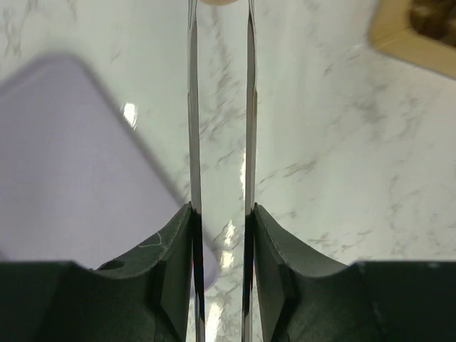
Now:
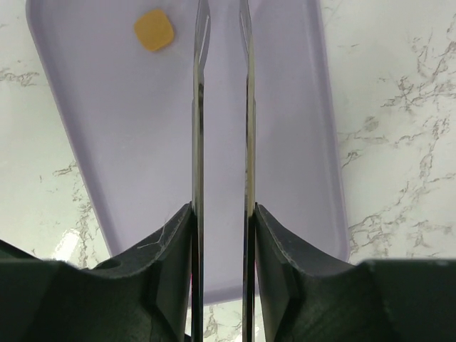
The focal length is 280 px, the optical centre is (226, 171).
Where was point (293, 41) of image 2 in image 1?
[103, 125]
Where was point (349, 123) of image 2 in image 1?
[173, 165]
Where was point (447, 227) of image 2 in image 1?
[291, 212]
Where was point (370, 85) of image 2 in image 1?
[174, 133]
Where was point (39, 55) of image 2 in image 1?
out of view
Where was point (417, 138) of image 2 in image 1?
[230, 156]
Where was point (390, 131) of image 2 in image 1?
[207, 159]
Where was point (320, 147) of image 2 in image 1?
[160, 190]
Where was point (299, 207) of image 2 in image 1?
hidden
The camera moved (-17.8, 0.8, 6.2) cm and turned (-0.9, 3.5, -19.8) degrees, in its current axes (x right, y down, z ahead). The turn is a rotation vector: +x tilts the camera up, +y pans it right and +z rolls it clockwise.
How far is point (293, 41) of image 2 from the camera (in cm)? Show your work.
In image 1: (103, 125)
Lens distortion: small
Corrected for the turn = (103, 125) rotated by (0.9, -3.5, 19.8) degrees = (106, 76)
Shift in x = 106 − 293 = -187 px
Pixels from centre = 106 − 226 = -120 px
Depth = (focal length × move right − pixels from centre × move ahead) ÷ shift = (280 × (-17.8) − (-120) × 6.2) ÷ (-187) = (-4984 − (-744)) ÷ (-187) = -4240 ÷ (-187) = 22.7 cm
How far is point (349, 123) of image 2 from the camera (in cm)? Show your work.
In image 1: (173, 165)
Lens distortion: small
Corrected for the turn = (173, 165) rotated by (0.9, -3.5, 19.8) degrees = (161, 140)
Shift in x = 161 − 349 = -188 px
Pixels from centre = 161 − 226 = -65 px
Depth = (focal length × move right − pixels from centre × move ahead) ÷ shift = (280 × (-17.8) − (-65) × 6.2) ÷ (-188) = (-4984 − (-403)) ÷ (-188) = -4581 ÷ (-188) = 24.4 cm
